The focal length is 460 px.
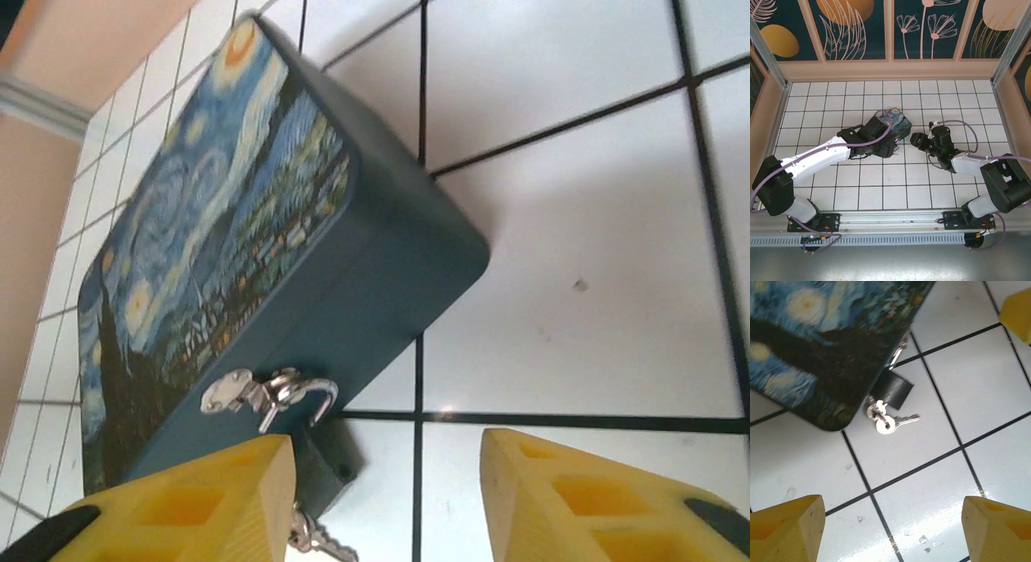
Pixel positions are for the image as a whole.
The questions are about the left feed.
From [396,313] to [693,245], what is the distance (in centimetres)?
9.1

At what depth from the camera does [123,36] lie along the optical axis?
56.2 centimetres

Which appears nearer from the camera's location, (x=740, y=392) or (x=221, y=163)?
(x=740, y=392)

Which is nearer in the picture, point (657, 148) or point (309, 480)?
point (657, 148)

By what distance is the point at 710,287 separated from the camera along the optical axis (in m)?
0.12

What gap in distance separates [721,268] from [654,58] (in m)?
0.07

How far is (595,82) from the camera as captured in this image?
160mm

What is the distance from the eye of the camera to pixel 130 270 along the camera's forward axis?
0.20m

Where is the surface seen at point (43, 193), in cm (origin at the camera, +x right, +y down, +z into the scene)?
(-48.4, -13.5, 67.0)

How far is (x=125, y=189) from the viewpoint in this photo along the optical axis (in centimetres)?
48.0

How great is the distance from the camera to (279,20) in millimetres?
334

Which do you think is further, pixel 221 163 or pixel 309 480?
pixel 309 480

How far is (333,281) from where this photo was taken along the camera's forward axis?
0.436 feet

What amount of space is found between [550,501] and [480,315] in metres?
0.11

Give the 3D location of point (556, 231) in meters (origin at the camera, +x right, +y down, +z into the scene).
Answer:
(0.062, -0.018, 0.157)

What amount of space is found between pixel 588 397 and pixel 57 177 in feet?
2.60

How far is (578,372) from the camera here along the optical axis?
0.462ft
